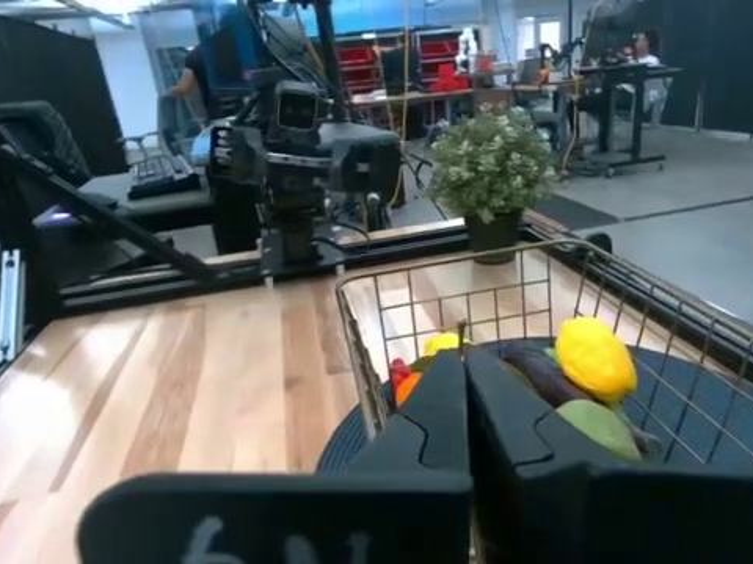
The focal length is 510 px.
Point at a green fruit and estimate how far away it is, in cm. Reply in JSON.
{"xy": [584, 414], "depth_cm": 29.5}
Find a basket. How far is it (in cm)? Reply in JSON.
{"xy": [741, 408], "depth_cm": 41.2}
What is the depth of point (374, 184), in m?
0.603
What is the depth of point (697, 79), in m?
5.084
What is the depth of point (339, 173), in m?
0.576
